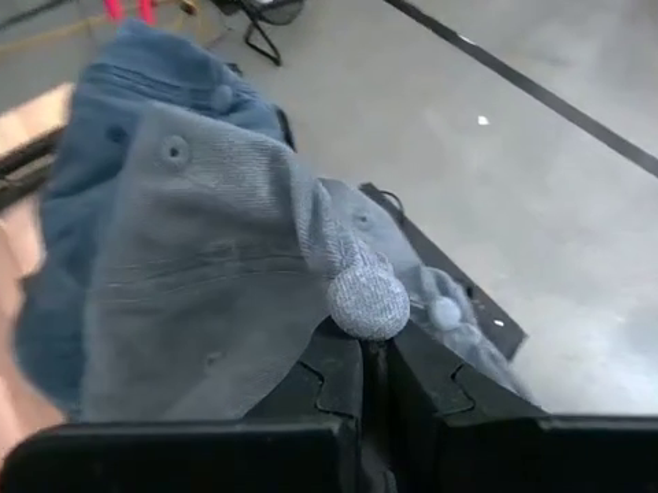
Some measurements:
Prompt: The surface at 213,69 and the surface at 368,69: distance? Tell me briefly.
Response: Straight line: 184.9cm.

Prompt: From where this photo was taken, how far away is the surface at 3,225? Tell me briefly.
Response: Somewhere near 56.8cm.

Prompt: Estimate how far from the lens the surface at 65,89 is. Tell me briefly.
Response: About 69.4cm.

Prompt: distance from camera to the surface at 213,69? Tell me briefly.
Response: 24.6cm or so.

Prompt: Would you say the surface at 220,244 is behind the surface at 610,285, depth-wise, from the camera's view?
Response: No.

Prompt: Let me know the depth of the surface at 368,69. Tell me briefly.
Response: Roughly 195.0cm from the viewpoint.

